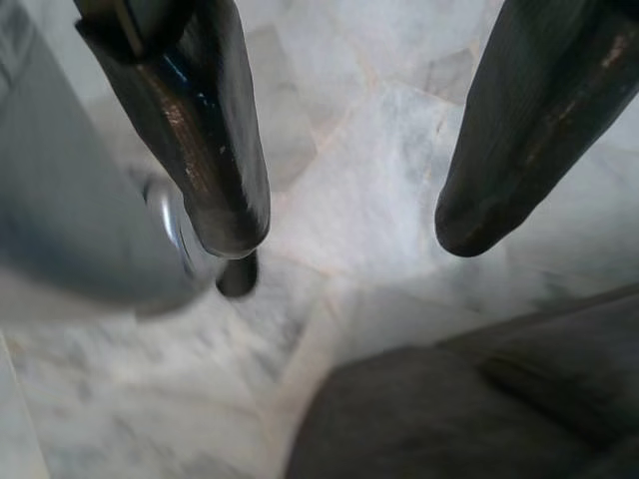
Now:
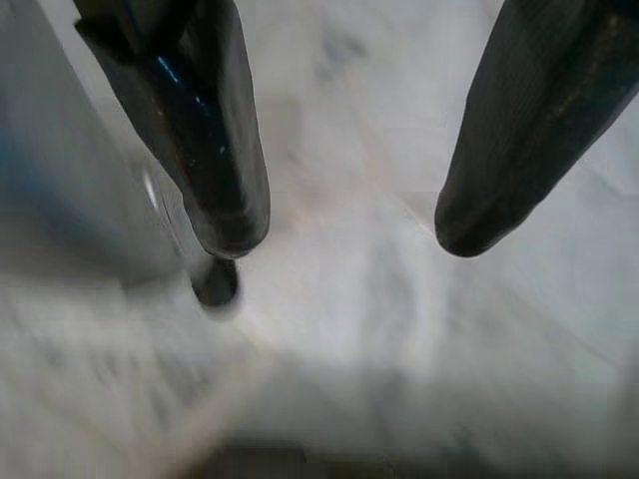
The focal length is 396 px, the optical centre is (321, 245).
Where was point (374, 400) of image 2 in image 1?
[457, 283]
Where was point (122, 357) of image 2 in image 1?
[211, 328]
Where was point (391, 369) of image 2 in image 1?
hidden
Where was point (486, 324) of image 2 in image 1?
hidden
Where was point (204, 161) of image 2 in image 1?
on the gripper
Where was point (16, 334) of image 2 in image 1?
[110, 342]
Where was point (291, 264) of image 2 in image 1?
[330, 185]
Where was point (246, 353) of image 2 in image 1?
[321, 283]
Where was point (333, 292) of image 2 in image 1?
[381, 196]
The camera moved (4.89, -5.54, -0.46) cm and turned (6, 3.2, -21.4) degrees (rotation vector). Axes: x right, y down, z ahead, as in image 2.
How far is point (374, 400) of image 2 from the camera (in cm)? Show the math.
Match in image 1: (457, 283)
Lens distortion: small
With the camera's turn undone = (457, 283) rotated by (-6, -3.2, 21.4) degrees = (405, 367)
Parallax in y = 367 - 400 = -33 px
Pixels from centre = 367 - 245 = 122 px
Depth = (focal length × move down - pixels from centre × move ahead) / parallax = (396 × (-5.54) - 122 × (-0.46)) / (-33) = (-2193.84 - (-56.12)) / (-33) = -2137.72 / (-33) = 64.8 cm
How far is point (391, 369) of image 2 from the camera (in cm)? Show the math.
Match in image 1: hidden, so can't triangulate
Depth ≈ 63.9 cm
